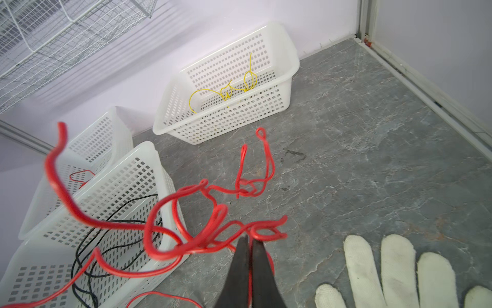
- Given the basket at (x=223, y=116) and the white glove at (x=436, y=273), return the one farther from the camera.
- The basket.
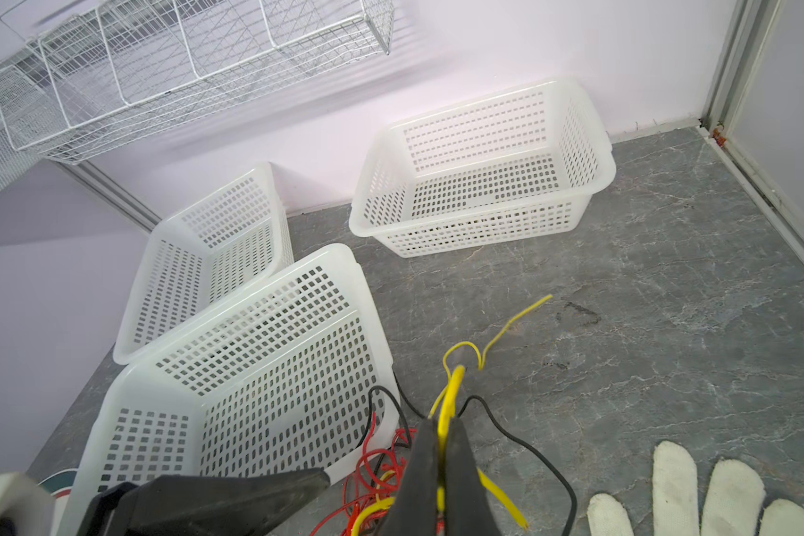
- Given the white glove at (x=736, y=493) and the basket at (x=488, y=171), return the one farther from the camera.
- The basket.
